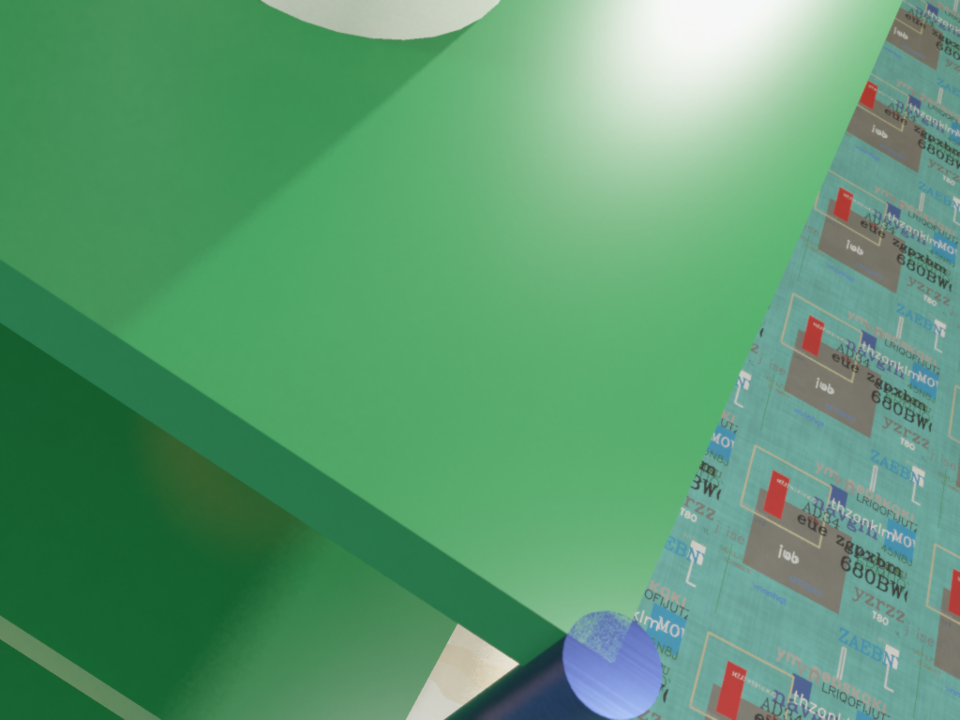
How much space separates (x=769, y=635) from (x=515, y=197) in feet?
4.85

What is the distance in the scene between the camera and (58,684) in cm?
40.3

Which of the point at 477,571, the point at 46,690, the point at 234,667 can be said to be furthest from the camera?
the point at 46,690

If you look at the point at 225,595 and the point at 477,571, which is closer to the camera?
the point at 477,571

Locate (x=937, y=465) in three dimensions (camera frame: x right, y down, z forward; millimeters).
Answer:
(684, 158, 1843)

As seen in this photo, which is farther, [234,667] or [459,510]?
[234,667]

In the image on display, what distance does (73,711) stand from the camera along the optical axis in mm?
400

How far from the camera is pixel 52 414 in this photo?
302 millimetres

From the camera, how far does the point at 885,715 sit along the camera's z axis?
5.212 feet

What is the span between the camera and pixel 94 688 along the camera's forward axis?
11.10 inches

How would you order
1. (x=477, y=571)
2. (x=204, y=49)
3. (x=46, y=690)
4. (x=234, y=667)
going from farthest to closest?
(x=46, y=690), (x=234, y=667), (x=204, y=49), (x=477, y=571)

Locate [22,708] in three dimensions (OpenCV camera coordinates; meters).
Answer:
(-0.147, 0.112, 0.395)

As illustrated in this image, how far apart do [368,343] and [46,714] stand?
27.6cm

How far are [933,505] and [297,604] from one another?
1.66 m

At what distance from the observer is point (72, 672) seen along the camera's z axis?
28.1 centimetres

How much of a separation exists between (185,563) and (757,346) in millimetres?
1607

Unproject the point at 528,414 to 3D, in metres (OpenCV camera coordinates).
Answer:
(0.007, 0.008, 0.184)

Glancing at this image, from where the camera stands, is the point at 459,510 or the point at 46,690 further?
the point at 46,690

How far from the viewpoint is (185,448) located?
31.0cm

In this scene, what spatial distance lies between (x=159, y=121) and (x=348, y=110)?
0.03m

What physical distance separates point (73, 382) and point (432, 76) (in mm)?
145

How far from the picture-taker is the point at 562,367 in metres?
0.19

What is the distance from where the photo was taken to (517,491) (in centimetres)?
17.6
